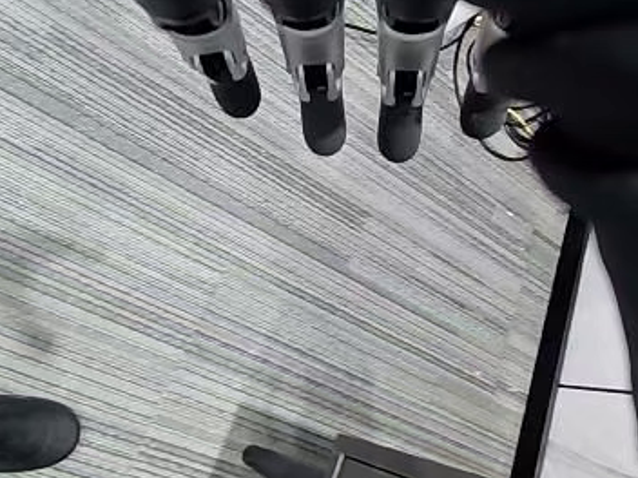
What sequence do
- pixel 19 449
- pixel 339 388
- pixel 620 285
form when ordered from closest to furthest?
pixel 620 285 → pixel 19 449 → pixel 339 388

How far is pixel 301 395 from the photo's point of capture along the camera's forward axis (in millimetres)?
672

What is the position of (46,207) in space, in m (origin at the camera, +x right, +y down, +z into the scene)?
(-0.257, -0.031, 0.568)

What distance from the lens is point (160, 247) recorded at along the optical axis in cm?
61.1

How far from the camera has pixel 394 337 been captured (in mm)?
739

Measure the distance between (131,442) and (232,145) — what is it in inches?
12.73

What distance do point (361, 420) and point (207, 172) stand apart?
352 millimetres

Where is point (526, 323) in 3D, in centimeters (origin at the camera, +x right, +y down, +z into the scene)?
(32.1, 13.1, 85.6)

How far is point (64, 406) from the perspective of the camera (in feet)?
1.835

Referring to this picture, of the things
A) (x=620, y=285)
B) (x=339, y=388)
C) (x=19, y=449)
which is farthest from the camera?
(x=339, y=388)

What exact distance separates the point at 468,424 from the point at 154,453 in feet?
1.373

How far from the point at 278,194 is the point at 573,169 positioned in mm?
624

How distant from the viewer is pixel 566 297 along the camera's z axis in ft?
2.748

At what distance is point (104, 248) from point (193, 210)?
0.095m

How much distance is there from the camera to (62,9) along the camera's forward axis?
1.931ft

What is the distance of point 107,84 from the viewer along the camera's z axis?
1.973 feet

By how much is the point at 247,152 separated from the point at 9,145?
0.230 metres

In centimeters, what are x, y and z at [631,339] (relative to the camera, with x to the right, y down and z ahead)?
(4.1, 1.3, 7.2)

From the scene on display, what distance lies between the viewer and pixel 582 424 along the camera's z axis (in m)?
0.736

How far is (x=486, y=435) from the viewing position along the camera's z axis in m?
0.800

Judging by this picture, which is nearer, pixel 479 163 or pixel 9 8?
pixel 9 8

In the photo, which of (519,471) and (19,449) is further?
(519,471)

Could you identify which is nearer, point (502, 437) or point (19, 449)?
point (19, 449)
